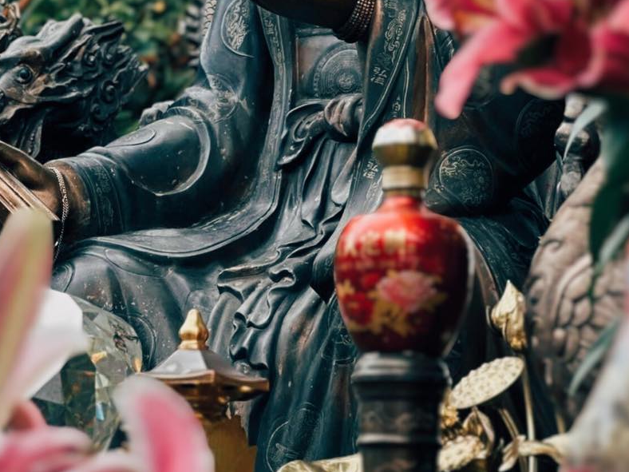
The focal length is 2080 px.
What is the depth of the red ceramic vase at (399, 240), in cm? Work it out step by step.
Endpoints: (411, 118), (396, 352)
True size ~ 28.2 cm
Size in pixels = sqrt((411 - 396)**2 + (352 - 118)**2) = 234 px
Distance = focal length * true size / size in pixels = 2080 * 28.2 / 234 = 250.7 cm
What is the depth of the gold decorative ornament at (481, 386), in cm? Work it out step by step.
Endpoints: (451, 404), (524, 360)
True size ~ 13.3 cm
Size in pixels = sqrt((524 - 451)**2 + (404 - 360)**2) = 85 px
Distance = focal length * true size / size in pixels = 2080 * 13.3 / 85 = 325.5 cm
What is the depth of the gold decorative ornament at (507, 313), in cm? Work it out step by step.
Endpoints: (508, 281), (512, 351)
True size ~ 11.1 cm
Size in pixels = sqrt((512 - 508)**2 + (351 - 281)**2) = 70 px
Distance = focal length * true size / size in pixels = 2080 * 11.1 / 70 = 329.8 cm
